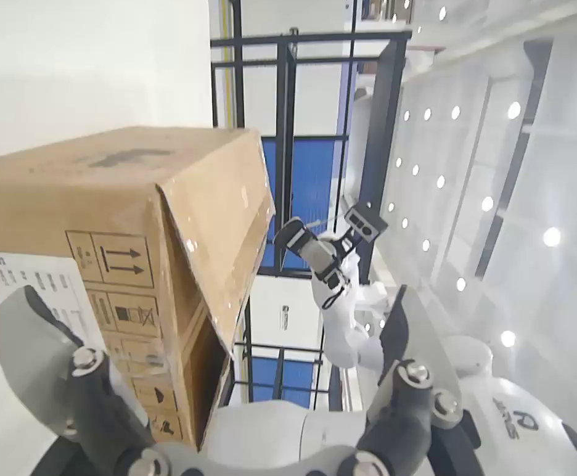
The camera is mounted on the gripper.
The camera sees pixel (536, 386) at a depth of 392.7 cm.
The estimated depth of pixel (455, 24) from the camera is 493.0 cm.
Pixel (77, 233) appears at a camera distance of 14.7 cm.
Looking through the camera, pixel (223, 449) is about 49.9 cm away.
Looking at pixel (515, 107) and pixel (20, 98), the one further back is pixel (515, 107).
The camera is separated from pixel (349, 440) by 47.2 cm.
A straight line from pixel (455, 24) to pixel (77, 233) would be 635.6 cm long.
